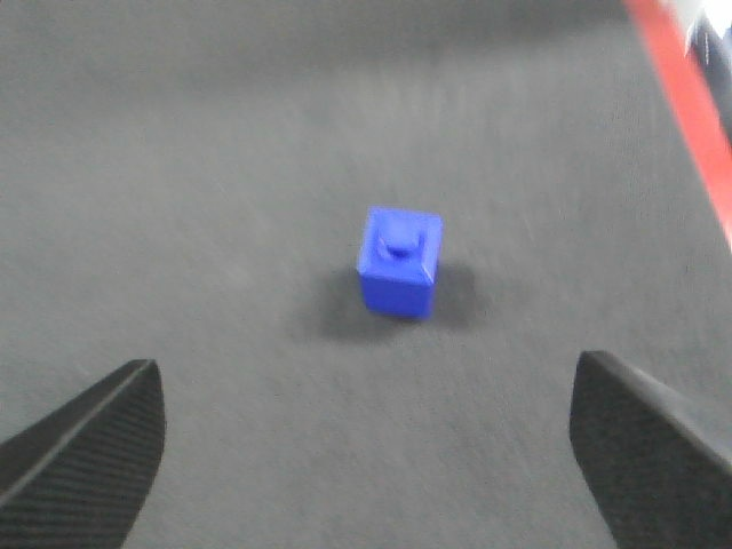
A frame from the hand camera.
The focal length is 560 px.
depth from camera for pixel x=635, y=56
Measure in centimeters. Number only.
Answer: 47.7
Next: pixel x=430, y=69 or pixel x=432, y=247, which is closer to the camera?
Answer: pixel x=432, y=247
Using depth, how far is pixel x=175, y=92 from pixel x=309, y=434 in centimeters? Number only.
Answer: 31.6
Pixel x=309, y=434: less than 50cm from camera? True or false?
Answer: True
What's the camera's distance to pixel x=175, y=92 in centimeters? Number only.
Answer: 49.7
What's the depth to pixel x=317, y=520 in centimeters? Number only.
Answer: 35.1
